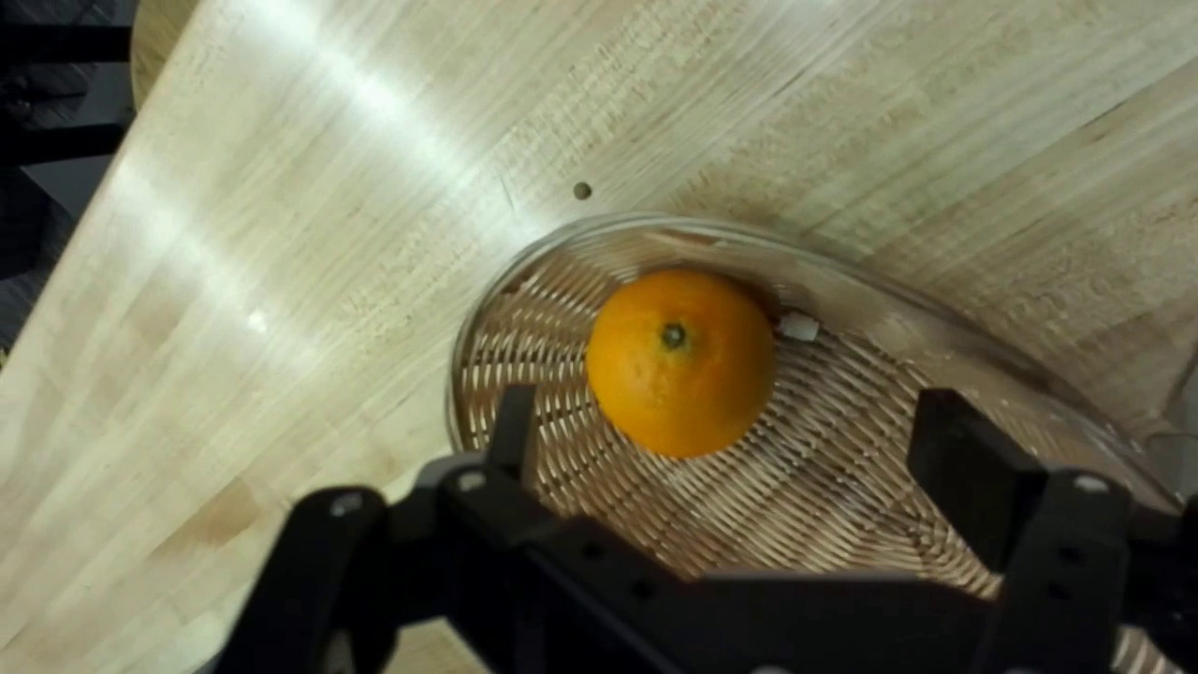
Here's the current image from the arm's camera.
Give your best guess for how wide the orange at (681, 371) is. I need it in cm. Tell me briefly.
Width-wise, the orange at (681, 371) comes in at 5.7 centimetres.
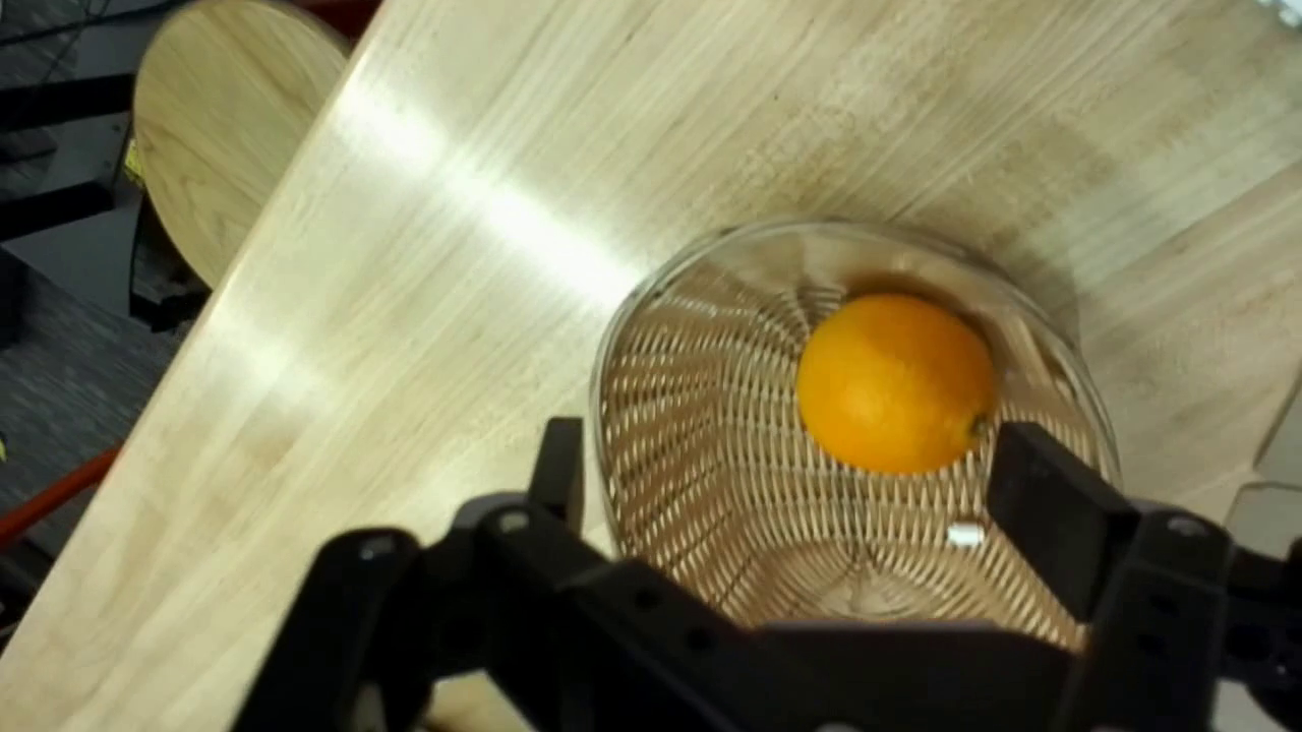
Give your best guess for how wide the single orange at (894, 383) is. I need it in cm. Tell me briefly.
Width-wise, the single orange at (894, 383) comes in at 5.6 centimetres.
